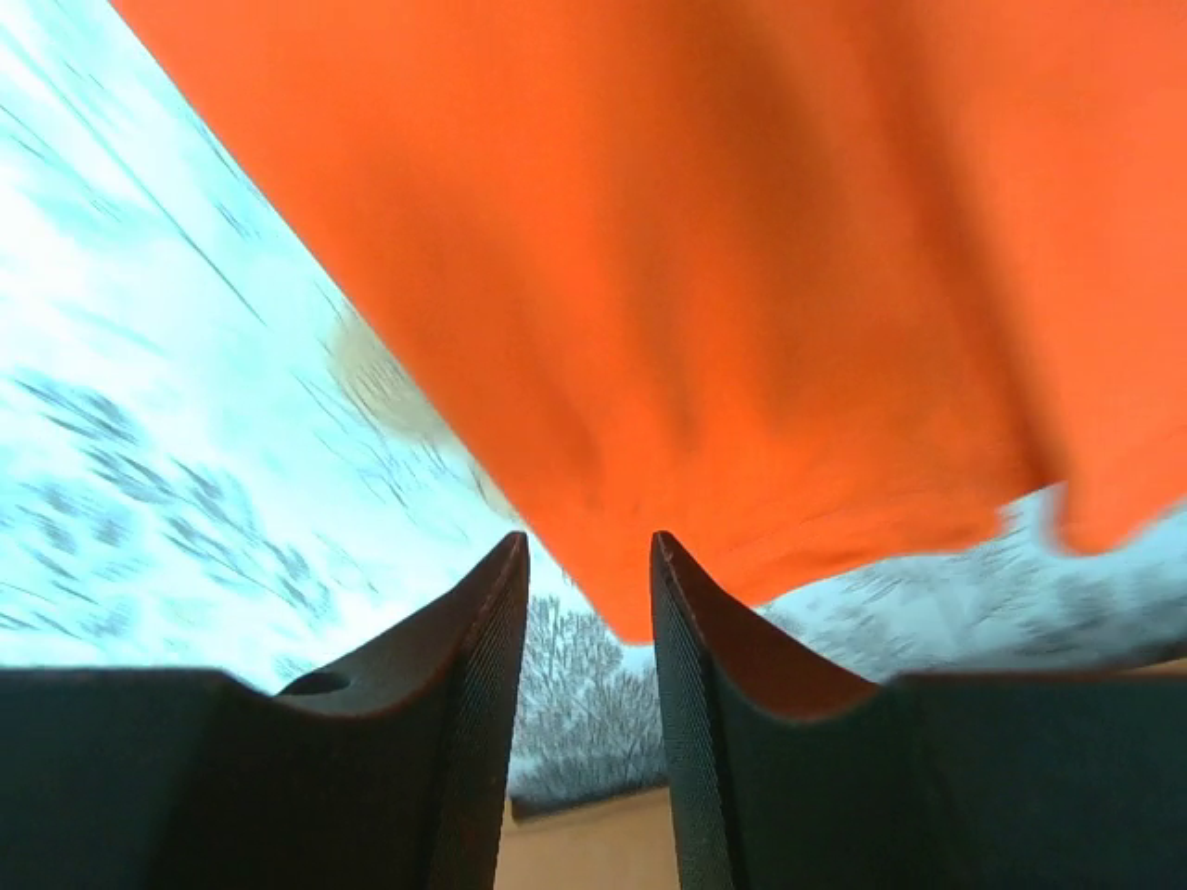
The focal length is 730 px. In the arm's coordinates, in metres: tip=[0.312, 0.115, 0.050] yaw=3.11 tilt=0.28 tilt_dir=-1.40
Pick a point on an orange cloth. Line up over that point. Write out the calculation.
Orange cloth: pixel (785, 282)
Where the gripper would land: (597, 444)
Error right in the picture ≈ 0.039 m
Error up in the picture ≈ 0.044 m
Picture right, in the arm's axes = (cos(yaw), sin(yaw)) = (cos(3.11), sin(3.11)) = (-1.000, 0.032)
Picture up, in the arm's axes = (-sin(yaw), cos(yaw)) = (-0.032, -1.000)
Move = error right × picture right + error up × picture up = 0.039 × (-1.000, 0.032) + 0.044 × (-0.032, -1.000) = (-0.040, -0.043) m
Goal = tip + move = (0.312, 0.115) + (-0.040, -0.043) = (0.272, 0.072) m
Distance to move = √((-0.040)² + (-0.043)²) = 0.059 m
Lined up before moving (within 0.02 m)? 0.059 ≥ 0.02, so no
